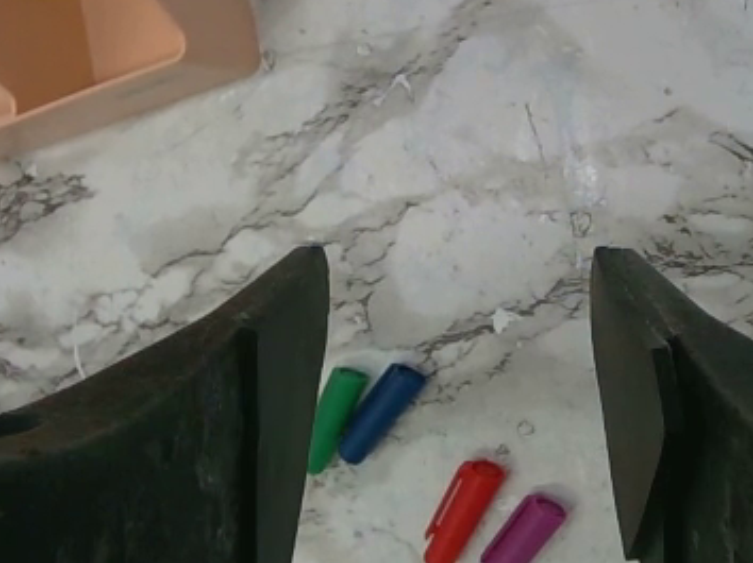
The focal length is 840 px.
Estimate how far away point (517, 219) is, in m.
0.284
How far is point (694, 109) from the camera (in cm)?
26.3
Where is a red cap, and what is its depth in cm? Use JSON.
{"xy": [477, 483], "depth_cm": 27.7}
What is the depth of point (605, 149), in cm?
27.3
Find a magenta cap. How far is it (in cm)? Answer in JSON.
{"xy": [539, 517], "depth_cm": 27.0}
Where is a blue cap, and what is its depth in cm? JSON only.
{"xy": [400, 383], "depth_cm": 28.9}
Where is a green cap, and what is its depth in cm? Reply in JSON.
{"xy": [345, 387], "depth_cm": 29.6}
